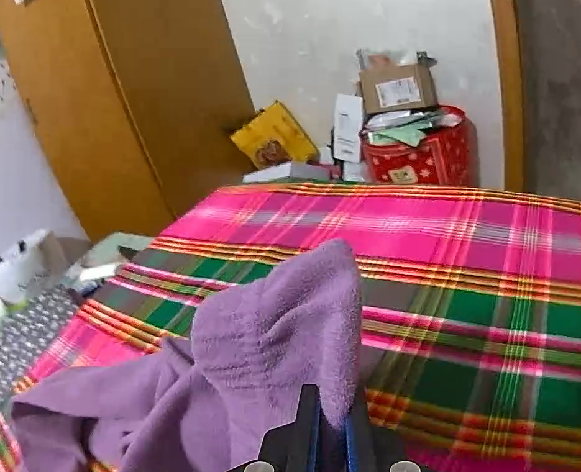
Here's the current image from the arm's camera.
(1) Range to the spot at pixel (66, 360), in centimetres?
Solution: 37.1 centimeters
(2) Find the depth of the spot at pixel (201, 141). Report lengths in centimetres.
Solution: 131.9 centimeters
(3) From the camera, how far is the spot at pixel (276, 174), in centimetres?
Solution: 139.9 centimeters
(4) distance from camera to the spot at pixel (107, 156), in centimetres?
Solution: 116.7 centimeters
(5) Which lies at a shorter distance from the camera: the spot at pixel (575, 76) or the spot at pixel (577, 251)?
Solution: the spot at pixel (577, 251)
